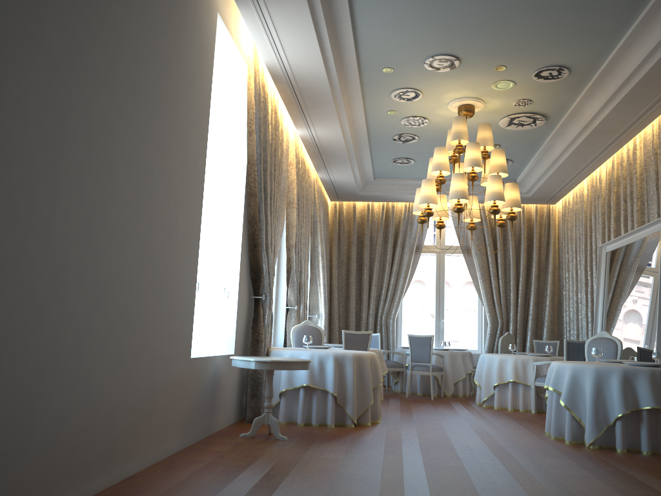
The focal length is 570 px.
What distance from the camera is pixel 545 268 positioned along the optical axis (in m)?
12.5

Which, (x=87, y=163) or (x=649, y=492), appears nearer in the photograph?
(x=87, y=163)

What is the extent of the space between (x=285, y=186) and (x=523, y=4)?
397 centimetres

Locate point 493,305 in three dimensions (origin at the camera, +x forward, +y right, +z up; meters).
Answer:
(12.25, 3.49, -1.22)

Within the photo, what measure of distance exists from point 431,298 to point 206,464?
1552cm

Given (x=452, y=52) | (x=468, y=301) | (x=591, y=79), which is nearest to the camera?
(x=452, y=52)

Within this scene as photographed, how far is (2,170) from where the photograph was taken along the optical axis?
2596 mm

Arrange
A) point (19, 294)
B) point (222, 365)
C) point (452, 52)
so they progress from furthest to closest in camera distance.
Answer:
point (452, 52) > point (222, 365) > point (19, 294)

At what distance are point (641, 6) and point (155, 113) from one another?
4745 mm

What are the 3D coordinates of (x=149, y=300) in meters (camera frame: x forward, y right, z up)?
(4.16, -1.32, -0.38)

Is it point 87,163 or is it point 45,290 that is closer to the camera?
point 45,290

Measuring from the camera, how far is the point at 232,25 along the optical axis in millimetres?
6027

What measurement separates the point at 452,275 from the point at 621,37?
13.6 metres

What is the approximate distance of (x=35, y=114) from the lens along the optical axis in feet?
9.24

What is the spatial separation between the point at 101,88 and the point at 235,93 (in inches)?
140

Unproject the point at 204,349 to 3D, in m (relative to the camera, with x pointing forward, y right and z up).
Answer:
(6.42, -1.41, -1.13)

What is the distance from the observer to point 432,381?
10.6 m

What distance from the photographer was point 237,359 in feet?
18.3

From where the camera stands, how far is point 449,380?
10577 millimetres

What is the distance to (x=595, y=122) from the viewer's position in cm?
796

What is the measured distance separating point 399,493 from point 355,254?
916cm

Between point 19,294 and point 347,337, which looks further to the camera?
point 347,337

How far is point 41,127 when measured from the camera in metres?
2.87
